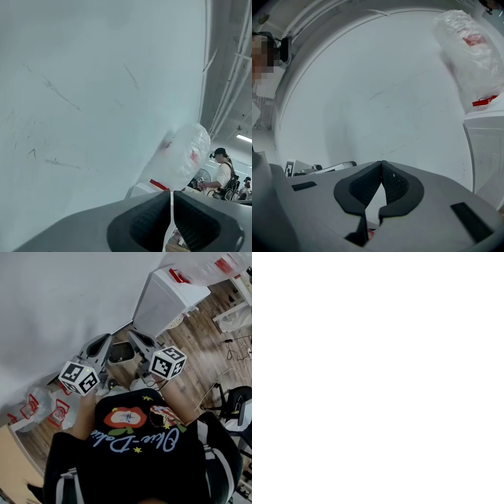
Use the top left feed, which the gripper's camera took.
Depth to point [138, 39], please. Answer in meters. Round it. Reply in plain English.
From the lens, point [138, 39] is about 0.28 meters away.
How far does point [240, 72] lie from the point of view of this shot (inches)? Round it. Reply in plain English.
The camera is separated from point [240, 72] by 39 inches.
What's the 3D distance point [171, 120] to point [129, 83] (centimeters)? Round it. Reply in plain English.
The real-world distance between point [171, 120] and point [129, 83] is approximately 46 centimeters.
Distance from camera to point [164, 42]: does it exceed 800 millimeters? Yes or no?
No
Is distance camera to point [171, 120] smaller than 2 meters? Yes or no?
Yes
